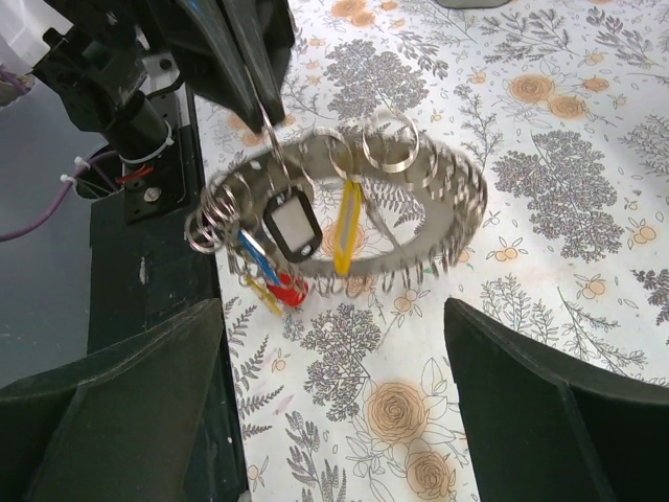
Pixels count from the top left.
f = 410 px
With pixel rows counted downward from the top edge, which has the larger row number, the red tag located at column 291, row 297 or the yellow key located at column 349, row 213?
The red tag

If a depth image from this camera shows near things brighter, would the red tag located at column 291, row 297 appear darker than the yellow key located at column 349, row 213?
Yes

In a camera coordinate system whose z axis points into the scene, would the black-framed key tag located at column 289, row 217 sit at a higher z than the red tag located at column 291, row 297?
No

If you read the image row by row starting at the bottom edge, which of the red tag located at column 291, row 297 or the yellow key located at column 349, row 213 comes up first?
The red tag

